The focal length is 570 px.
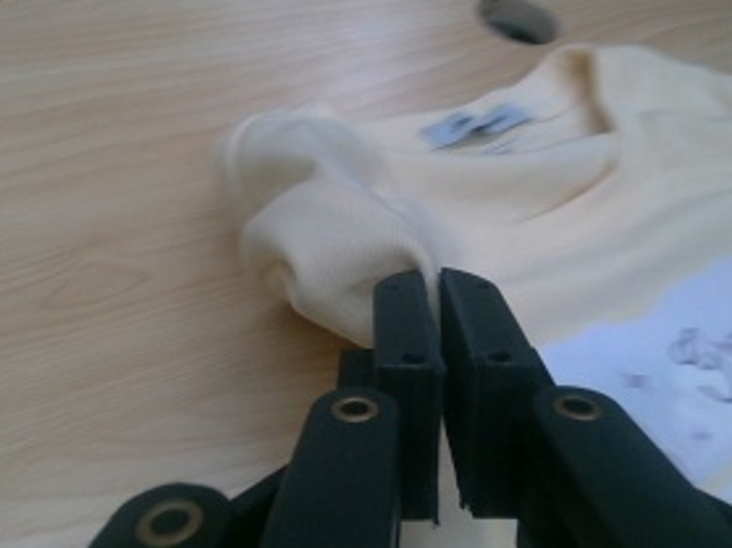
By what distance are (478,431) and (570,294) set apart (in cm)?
14.1

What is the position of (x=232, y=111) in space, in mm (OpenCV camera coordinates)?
(-57, -69, 243)

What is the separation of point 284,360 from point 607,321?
0.117 m

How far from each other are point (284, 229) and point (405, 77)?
0.147 meters

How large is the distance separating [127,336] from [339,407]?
0.126 metres

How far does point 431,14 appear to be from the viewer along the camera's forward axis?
31.2 cm

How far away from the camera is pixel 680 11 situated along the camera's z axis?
36.5cm

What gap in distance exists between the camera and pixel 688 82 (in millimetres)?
304

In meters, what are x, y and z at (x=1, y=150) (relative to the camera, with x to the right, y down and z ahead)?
(-0.134, -0.045, 0.211)

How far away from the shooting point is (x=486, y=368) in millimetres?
79

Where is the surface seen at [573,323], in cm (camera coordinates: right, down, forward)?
(7.4, 1.8, 20.3)

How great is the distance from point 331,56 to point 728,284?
0.659 feet

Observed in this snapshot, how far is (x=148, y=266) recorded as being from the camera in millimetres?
194

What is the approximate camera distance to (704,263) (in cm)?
22.9

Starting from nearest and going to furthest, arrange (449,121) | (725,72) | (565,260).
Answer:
(565,260), (449,121), (725,72)

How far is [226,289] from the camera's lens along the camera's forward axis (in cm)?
19.3

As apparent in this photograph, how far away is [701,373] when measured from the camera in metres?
0.201

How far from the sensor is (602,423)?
6.9 cm

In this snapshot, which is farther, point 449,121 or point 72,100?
point 449,121

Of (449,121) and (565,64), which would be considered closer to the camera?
(449,121)

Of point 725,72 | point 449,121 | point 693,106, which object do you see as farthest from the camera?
point 725,72

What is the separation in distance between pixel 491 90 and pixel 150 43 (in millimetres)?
162

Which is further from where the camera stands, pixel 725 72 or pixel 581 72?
pixel 725 72
